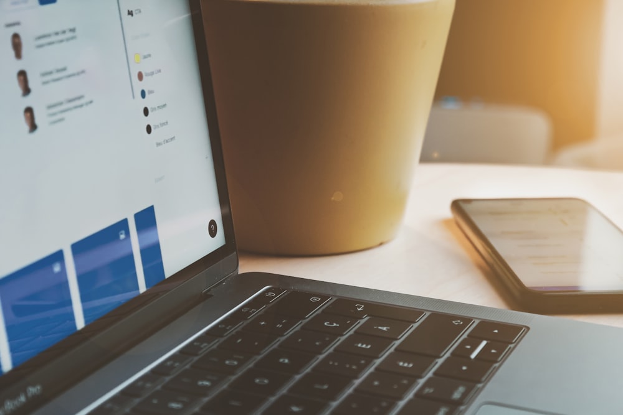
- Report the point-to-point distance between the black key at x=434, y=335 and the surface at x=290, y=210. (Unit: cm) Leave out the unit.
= 10.0
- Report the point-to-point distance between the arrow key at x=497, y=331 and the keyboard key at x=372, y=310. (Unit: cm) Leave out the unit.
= 4.2
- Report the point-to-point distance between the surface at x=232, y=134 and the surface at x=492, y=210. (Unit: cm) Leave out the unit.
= 12.7
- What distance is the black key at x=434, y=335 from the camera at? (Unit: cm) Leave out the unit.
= 34.6
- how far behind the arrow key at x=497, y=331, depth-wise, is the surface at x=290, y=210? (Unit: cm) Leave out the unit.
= 7.4
